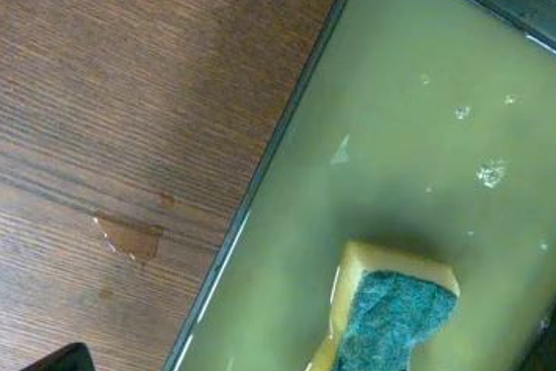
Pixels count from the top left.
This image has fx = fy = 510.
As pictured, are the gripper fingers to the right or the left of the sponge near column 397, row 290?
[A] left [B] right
A
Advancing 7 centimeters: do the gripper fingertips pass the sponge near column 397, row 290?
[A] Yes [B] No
B
